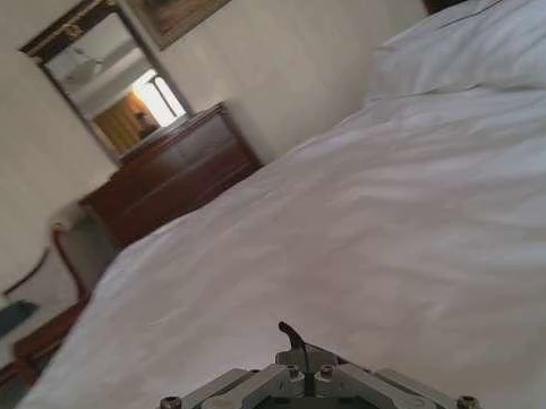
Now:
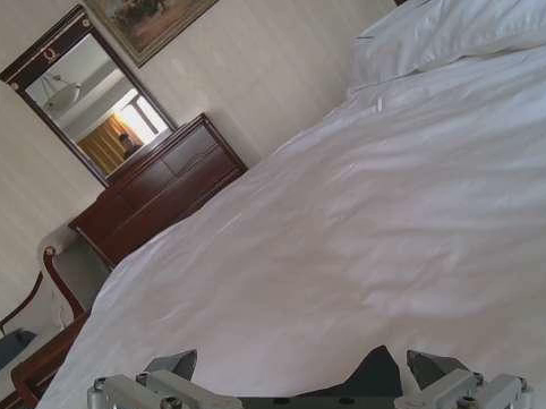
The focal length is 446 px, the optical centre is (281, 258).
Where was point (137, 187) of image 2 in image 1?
[149, 171]
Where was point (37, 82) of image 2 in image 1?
[59, 55]
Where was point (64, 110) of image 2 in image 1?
[83, 83]
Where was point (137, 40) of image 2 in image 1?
[161, 22]
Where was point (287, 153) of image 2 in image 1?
[297, 159]
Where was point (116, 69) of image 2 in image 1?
[138, 48]
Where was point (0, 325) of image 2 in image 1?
[4, 294]
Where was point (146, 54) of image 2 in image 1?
[169, 38]
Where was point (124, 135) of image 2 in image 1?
[141, 114]
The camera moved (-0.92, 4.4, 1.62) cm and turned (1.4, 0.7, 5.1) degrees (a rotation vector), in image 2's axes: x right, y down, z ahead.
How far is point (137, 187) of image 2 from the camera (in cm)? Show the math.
Match in image 1: (149, 171)
Lens distortion: small
Corrected for the turn = (149, 171) rotated by (-1.4, -0.7, -5.1) degrees = (137, 194)
Shift in y = 194 - 187 = 7 px, too small to triangulate
Estimated depth ≈ 289.3 cm
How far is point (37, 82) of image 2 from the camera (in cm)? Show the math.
Match in image 1: (59, 55)
Lens distortion: small
Corrected for the turn = (59, 55) rotated by (-1.4, -0.7, -5.1) degrees = (38, 87)
Shift in y = 87 - 82 = 5 px, too small to triangulate
Estimated depth ≈ 299.4 cm
